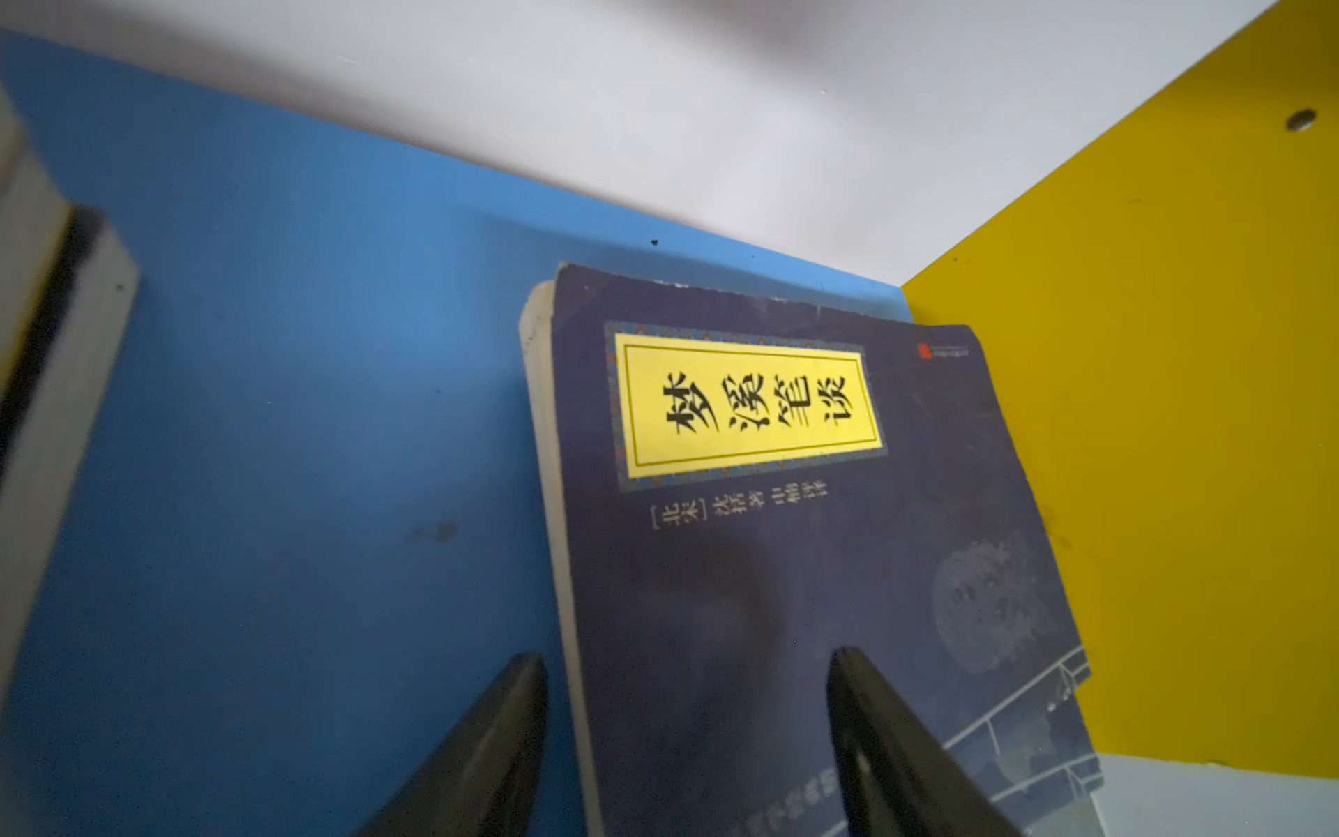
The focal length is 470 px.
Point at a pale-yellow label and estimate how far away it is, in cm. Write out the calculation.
Pixel: (718, 405)
Edges: (742, 344), (755, 463)
Apparent size = √((755 − 742)² + (463 − 344)²) = 120 px
True size ≈ 3.2 cm
Depth = focal length × true size / apparent size = 470 × 3.2 / 120 = 12.5 cm
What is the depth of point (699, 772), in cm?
9.3
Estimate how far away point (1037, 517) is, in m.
0.183
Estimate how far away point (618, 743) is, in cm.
8.7
